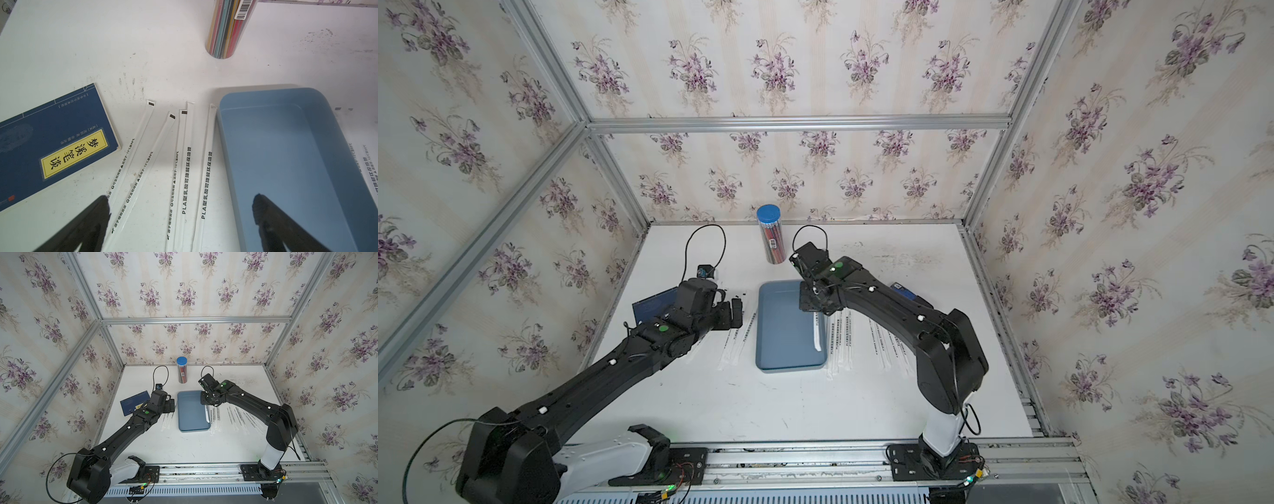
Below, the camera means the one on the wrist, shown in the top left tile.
Relative to the gripper, the yellow label at pixel 75,153 is on the left.
Only counting the approach direction, the yellow label at pixel 75,153 is forward of the fingertip plane by 11.2 cm.
